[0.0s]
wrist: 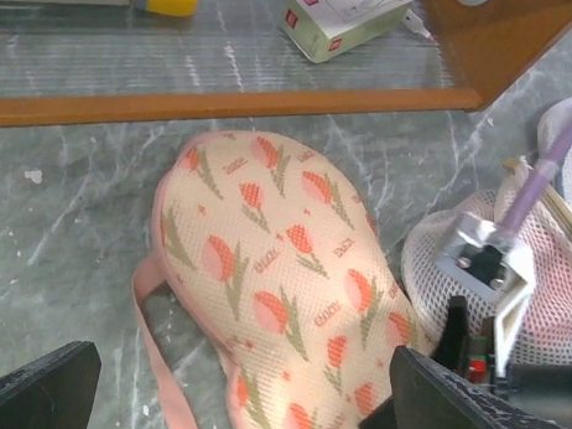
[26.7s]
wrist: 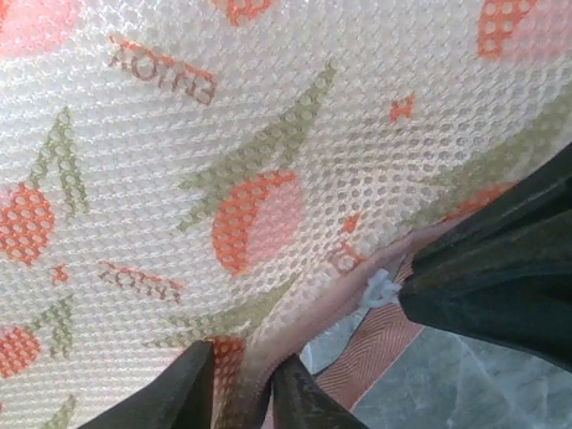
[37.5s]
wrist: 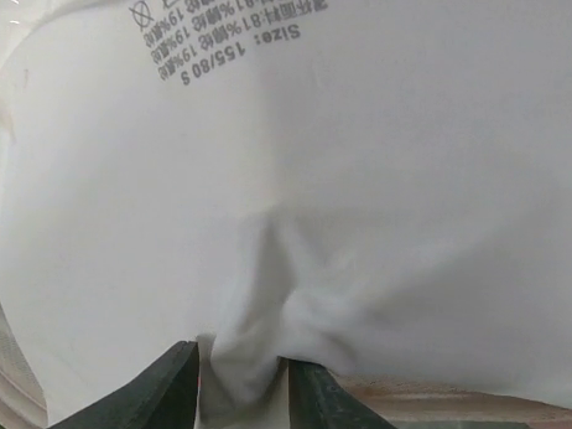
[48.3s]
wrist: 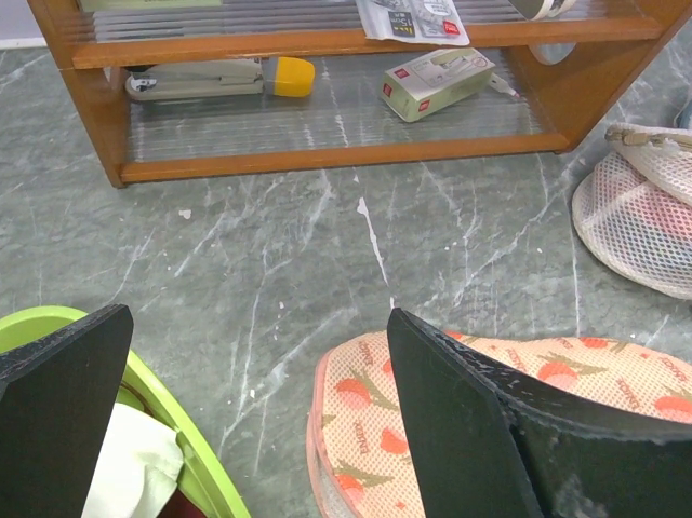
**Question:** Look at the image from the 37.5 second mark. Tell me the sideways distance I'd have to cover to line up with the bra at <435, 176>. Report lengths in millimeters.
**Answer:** Looks like 42 mm to the right.

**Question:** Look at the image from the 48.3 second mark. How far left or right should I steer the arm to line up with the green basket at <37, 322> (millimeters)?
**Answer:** Something like 165 mm to the left.

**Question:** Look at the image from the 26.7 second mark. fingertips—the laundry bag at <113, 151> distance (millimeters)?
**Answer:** Something like 63 mm.

